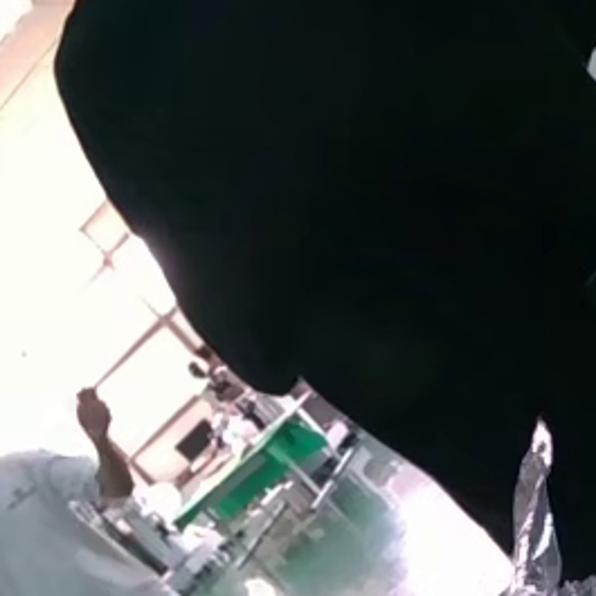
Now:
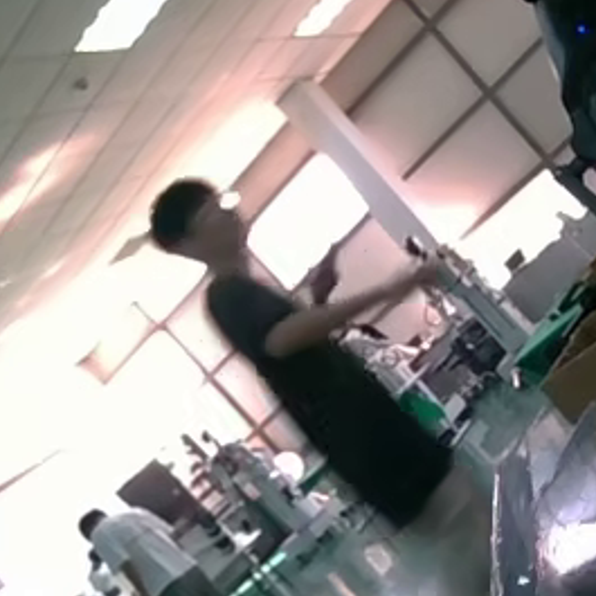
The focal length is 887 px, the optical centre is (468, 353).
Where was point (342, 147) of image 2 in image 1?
hidden
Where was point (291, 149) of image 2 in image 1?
hidden
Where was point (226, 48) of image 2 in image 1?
hidden
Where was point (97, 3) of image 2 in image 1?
out of view
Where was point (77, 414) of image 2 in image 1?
out of view
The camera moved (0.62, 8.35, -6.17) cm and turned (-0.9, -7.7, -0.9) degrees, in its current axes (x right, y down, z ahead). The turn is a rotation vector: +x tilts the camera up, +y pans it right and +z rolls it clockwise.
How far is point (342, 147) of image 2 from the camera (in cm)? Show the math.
Same point in image 1: hidden, so can't triangulate
Depth by eye ≈ 788.6 cm
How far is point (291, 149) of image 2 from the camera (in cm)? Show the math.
Same point in image 1: hidden, so can't triangulate
Depth by eye ≈ 797.8 cm
